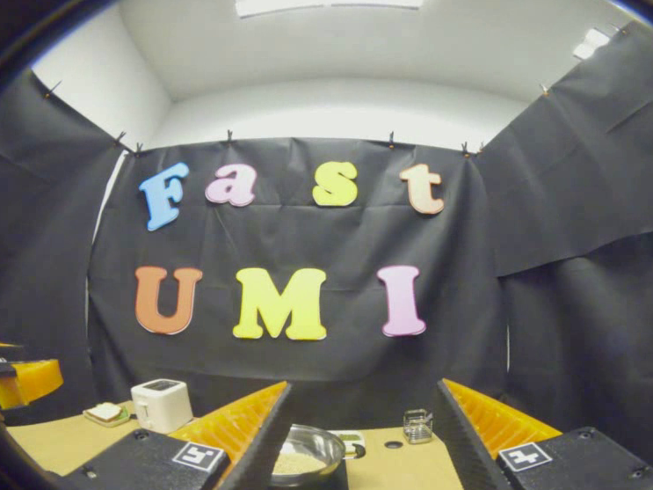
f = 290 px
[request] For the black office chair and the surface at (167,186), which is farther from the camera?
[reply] black office chair not found
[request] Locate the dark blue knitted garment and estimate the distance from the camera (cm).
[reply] no dark blue knitted garment visible
[request] Tell me which of the surface at (211,406) and the pot sits nearer to the lens.
[reply] the pot
